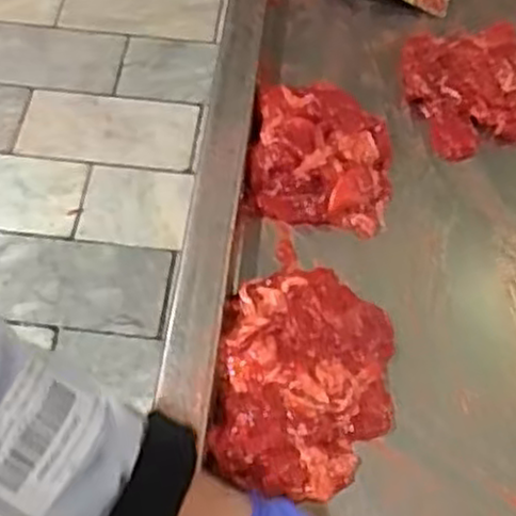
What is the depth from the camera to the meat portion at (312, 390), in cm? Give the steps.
Edge pixels: (286, 246), (286, 499)
Real size across the line of sight: about 19.2 cm
Size in pixels = 499 - 246 = 253 px
Focal length: about 790 px
Depth = focal length * real size / size in pixels = 790 * 19.2 / 253 = 60.0 cm
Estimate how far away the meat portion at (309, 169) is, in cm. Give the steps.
Edge pixels: (318, 82), (318, 226)
Real size across the line of sight: about 12.8 cm
Size in pixels = 226 - 82 = 144 px
Depth = focal length * real size / size in pixels = 790 * 12.8 / 144 = 70.2 cm
